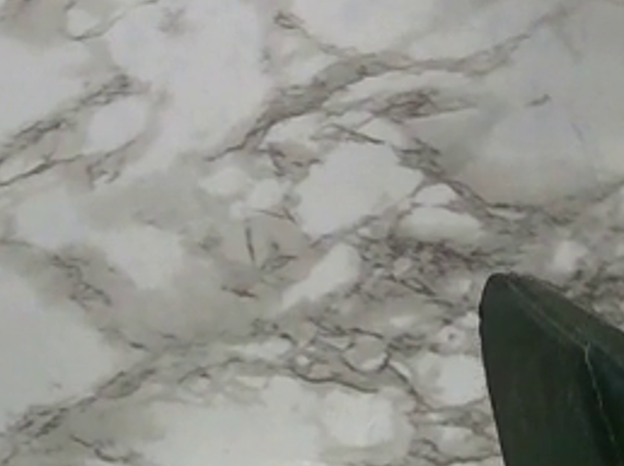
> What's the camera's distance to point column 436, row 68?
~44.3 cm
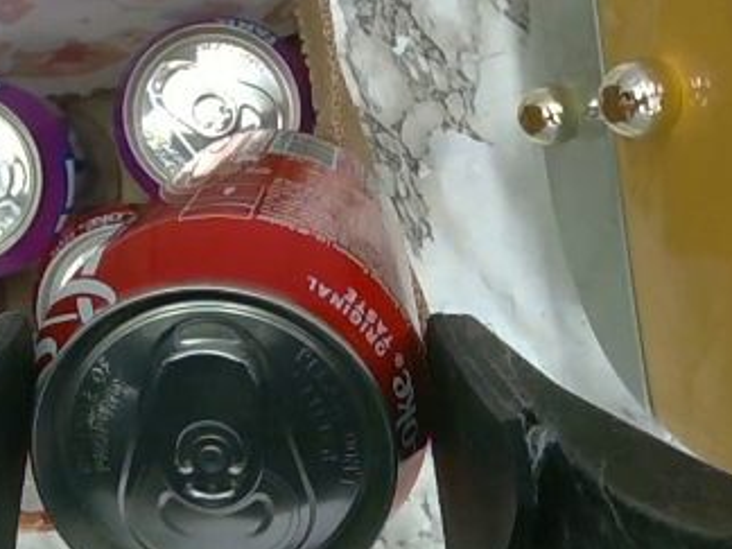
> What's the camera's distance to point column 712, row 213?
~24.8 cm
